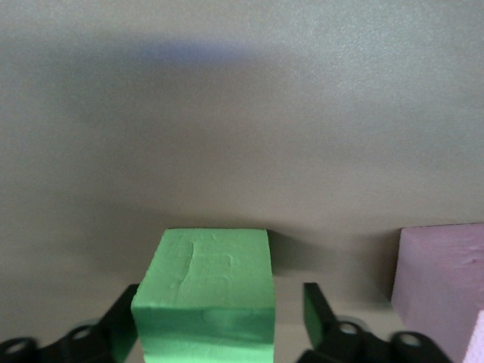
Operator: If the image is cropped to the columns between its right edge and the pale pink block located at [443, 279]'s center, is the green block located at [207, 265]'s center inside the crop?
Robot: no
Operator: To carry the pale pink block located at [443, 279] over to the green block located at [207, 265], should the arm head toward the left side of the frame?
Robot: yes
